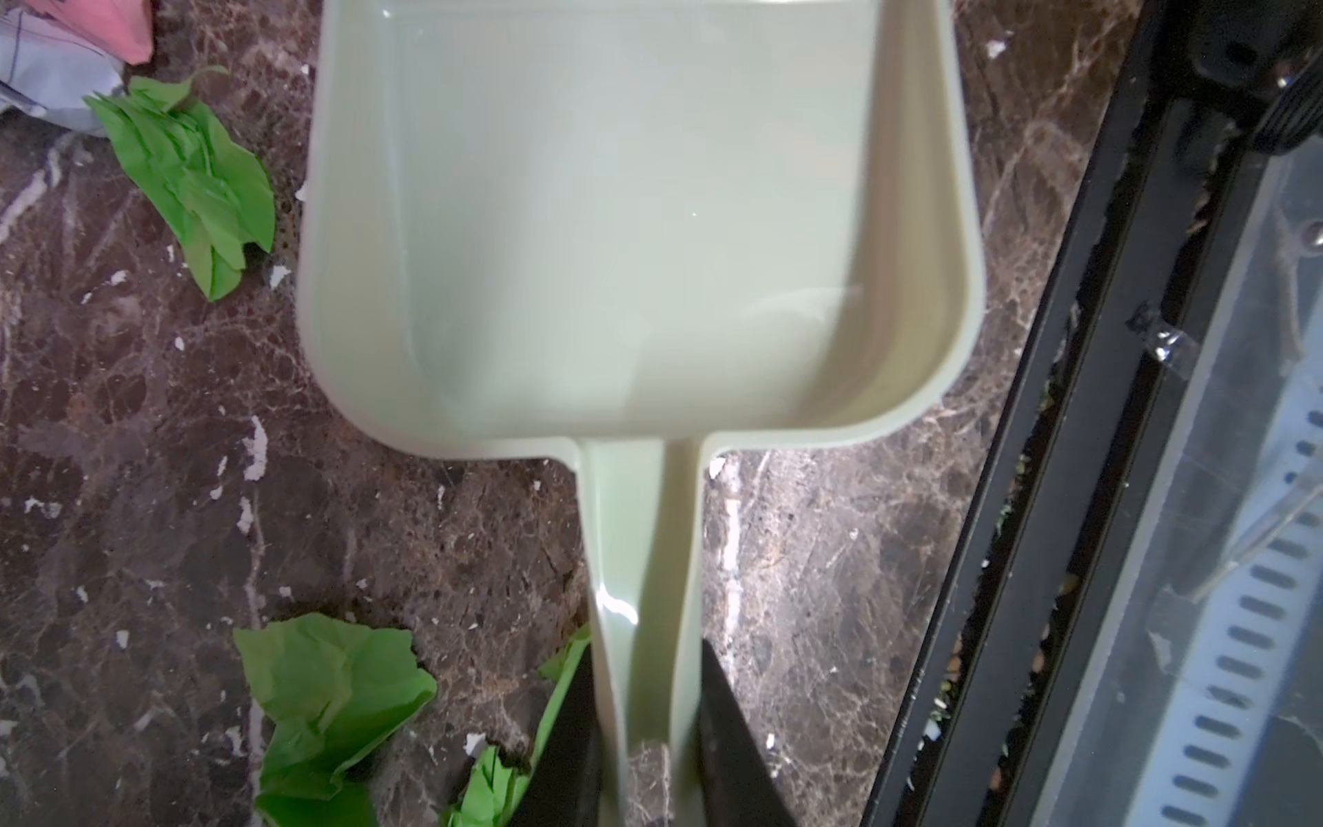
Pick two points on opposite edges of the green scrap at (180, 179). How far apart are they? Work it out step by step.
True size ~ 3.1 cm
Opposite edges: (149, 200), (236, 144)
Size in the image = sqrt((236 - 149)**2 + (200 - 144)**2) = 103 px
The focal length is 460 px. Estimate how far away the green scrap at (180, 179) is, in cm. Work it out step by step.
Depth = focal length * true size / size in the image = 460 * 3.1 / 103 = 13.8 cm
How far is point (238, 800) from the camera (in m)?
0.17
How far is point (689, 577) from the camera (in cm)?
7.5
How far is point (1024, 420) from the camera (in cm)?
16.7
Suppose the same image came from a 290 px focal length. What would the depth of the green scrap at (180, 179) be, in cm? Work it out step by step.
Depth = focal length * true size / size in the image = 290 * 3.1 / 103 = 8.7 cm
